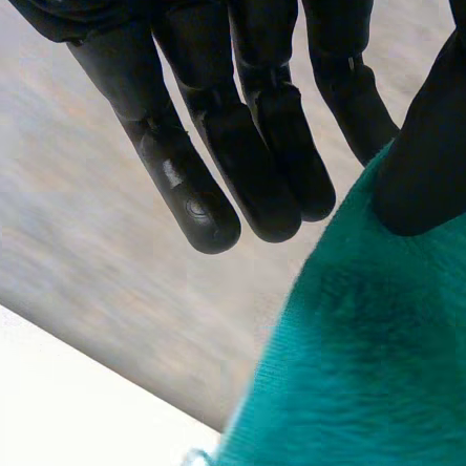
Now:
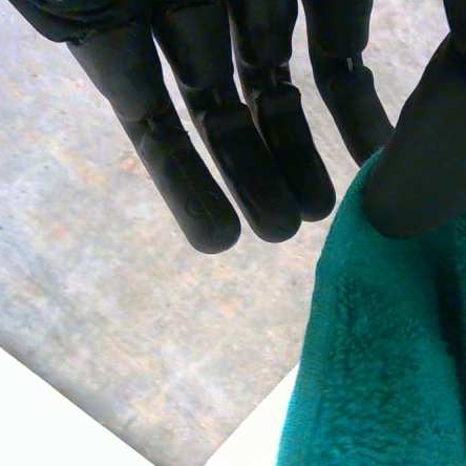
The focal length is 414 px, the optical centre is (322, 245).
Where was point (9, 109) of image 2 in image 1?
out of view
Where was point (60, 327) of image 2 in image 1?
[69, 282]
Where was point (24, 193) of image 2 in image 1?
[4, 134]
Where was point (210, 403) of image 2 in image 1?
[239, 349]
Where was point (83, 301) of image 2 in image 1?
[90, 252]
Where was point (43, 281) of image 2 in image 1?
[42, 233]
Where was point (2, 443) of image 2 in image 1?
[28, 406]
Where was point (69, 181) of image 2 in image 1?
[54, 116]
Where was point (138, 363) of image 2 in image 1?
[158, 314]
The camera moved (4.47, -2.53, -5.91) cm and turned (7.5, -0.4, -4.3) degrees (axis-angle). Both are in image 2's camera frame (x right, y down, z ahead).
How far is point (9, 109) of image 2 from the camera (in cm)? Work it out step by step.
Same point in image 1: out of view, so can't triangulate
Depth by eye: about 57.9 cm
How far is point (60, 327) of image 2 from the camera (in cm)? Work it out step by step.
Same point in image 1: (69, 282)
Lens distortion: small
Corrected for the turn = (69, 282) rotated by (-7.5, 0.4, 4.3) degrees = (64, 318)
Shift in y = 318 - 327 = -9 px, too small to triangulate
Depth by eye: about 61.0 cm
